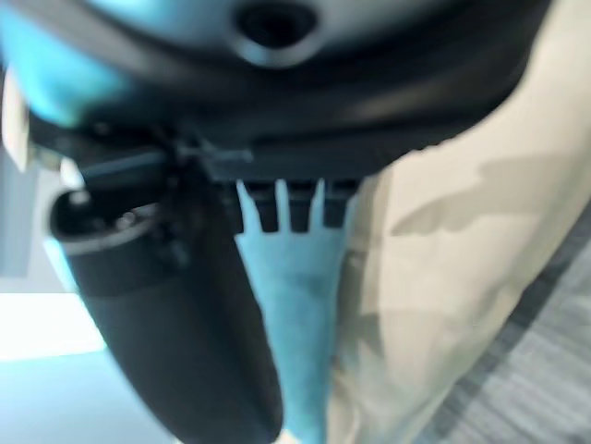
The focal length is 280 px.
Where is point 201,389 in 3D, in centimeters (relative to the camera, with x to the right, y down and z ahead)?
(-2.7, 4.5, 8.0)

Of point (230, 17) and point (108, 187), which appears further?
point (108, 187)

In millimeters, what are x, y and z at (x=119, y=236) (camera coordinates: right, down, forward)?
(-37, 1, 59)

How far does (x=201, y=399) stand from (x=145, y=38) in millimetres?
87

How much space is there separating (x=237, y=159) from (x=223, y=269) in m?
0.03

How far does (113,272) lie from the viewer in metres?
0.06

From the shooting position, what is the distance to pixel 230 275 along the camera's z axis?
0.256 ft

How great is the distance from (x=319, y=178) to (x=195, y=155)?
0.03 m

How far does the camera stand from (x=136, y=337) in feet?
0.23

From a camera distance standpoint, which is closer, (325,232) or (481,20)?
(481,20)

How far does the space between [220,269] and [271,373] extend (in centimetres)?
4.6

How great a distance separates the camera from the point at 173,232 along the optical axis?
0.209 feet

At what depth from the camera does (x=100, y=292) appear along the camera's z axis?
0.206ft

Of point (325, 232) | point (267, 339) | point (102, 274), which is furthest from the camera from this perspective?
point (325, 232)

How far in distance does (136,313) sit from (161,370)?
19 millimetres

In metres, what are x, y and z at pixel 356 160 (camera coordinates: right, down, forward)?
(0.015, -0.017, 0.068)

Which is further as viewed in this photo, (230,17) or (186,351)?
(186,351)

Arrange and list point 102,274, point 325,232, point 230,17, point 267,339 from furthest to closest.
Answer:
1. point 325,232
2. point 267,339
3. point 102,274
4. point 230,17

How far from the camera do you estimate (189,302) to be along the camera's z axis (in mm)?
69

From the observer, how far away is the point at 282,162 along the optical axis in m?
0.07

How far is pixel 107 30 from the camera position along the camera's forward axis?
41 millimetres

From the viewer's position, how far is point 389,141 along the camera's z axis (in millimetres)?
62

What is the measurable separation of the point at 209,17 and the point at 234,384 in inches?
3.46
